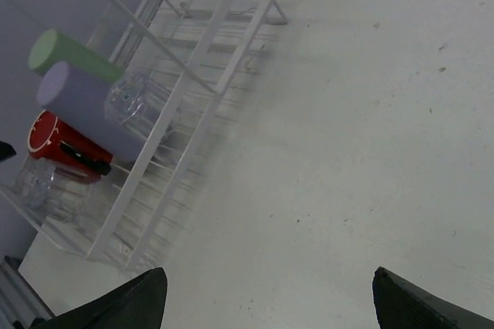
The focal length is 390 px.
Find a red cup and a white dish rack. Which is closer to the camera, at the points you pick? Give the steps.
Red cup: at (54, 141), depth ~ 49.6 cm
White dish rack: at (188, 36), depth ~ 62.7 cm
Compare the depths: 49.6 < 62.7
Answer: red cup
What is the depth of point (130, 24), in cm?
62.2
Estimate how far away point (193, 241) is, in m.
0.483
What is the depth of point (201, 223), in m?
0.485
